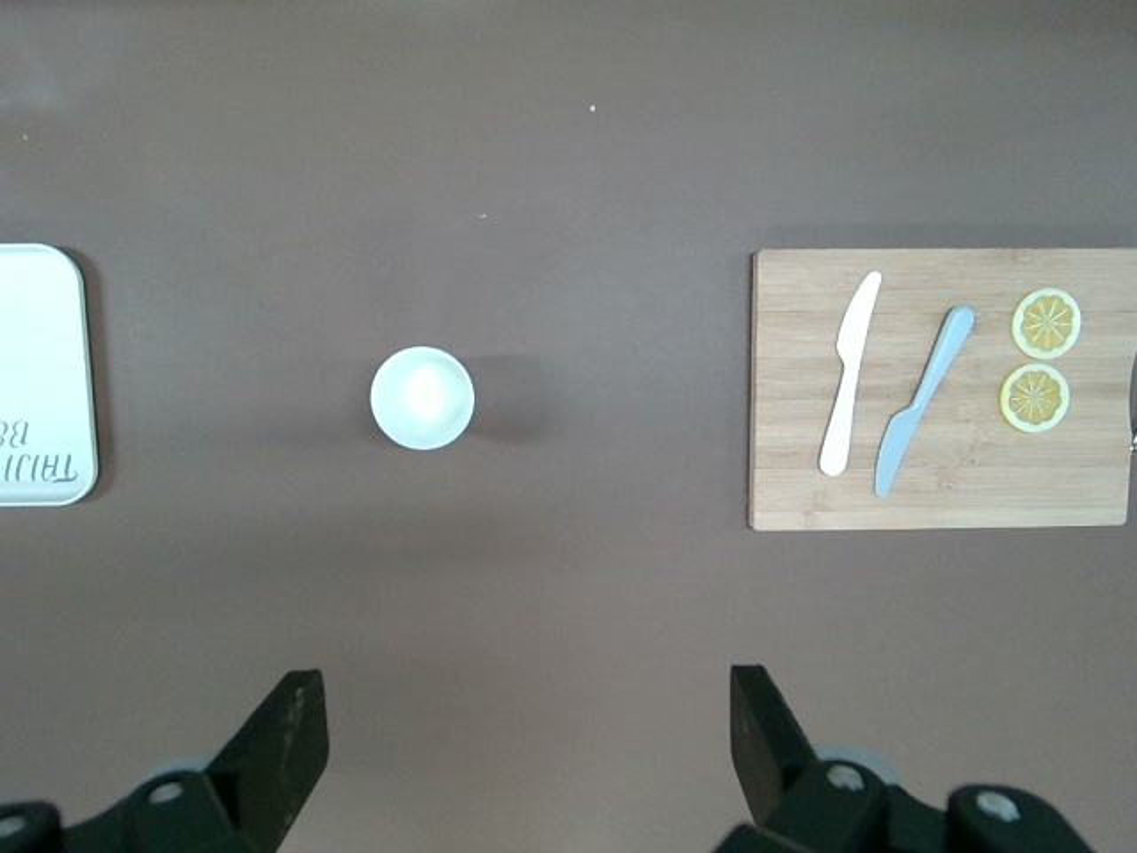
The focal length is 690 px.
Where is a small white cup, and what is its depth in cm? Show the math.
Position in the image: (420, 390)
Opposite edges: (370, 398), (473, 398)
Span in pixels = 473 - 370 = 103 px
Physical span ~ 7.6 cm
Distance = focal length * physical span / span in pixels = 690 * 7.6 / 103 = 50.9 cm
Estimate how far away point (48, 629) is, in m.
0.604
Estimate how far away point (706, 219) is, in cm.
57.6
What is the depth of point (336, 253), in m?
0.576
